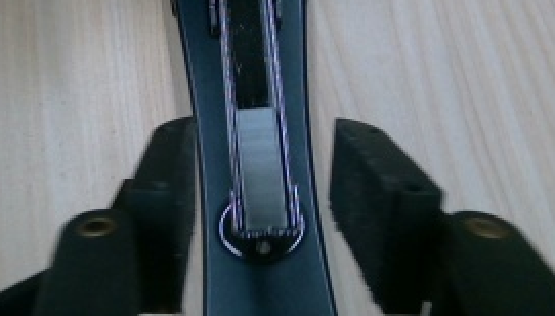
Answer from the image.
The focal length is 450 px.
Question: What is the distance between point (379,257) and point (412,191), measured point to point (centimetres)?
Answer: 1.3 cm.

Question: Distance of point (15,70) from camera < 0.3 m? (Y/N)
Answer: Y.

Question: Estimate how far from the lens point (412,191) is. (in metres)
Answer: 0.076 m.

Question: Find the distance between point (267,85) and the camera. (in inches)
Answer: 5.2 in.

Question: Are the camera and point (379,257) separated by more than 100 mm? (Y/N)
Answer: N.

